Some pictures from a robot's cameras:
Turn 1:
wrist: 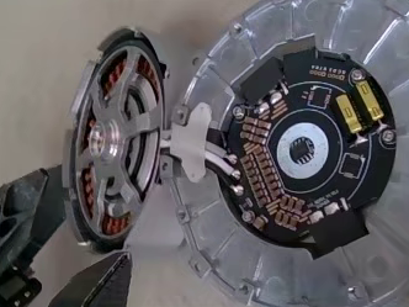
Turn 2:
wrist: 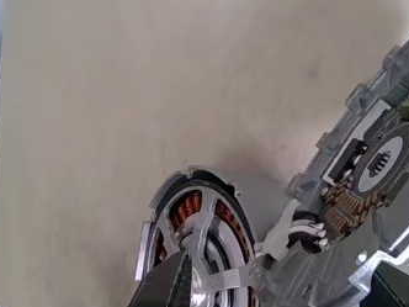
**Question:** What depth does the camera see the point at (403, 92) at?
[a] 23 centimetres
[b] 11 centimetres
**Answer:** [b] 11 centimetres

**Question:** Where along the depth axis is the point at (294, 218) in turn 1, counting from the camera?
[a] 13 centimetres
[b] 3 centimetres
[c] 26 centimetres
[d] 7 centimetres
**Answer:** [a] 13 centimetres

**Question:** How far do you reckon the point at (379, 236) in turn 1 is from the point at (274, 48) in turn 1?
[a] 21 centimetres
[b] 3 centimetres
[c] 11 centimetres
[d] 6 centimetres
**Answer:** [d] 6 centimetres

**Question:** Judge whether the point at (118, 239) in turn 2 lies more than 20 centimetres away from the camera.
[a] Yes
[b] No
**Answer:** [a] Yes

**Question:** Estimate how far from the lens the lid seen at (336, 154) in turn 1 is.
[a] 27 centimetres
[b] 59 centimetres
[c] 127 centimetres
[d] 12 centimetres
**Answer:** [d] 12 centimetres

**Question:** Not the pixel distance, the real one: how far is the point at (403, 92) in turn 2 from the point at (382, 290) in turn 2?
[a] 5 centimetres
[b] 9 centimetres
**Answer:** [a] 5 centimetres

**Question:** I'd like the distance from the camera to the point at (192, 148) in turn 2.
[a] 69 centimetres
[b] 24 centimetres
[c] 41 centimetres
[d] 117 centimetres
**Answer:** [b] 24 centimetres

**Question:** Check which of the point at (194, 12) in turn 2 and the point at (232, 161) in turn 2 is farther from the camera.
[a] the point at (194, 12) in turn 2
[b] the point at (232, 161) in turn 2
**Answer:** [a] the point at (194, 12) in turn 2

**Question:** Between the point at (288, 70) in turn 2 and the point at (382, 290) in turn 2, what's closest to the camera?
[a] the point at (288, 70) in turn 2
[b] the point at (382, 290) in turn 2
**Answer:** [b] the point at (382, 290) in turn 2

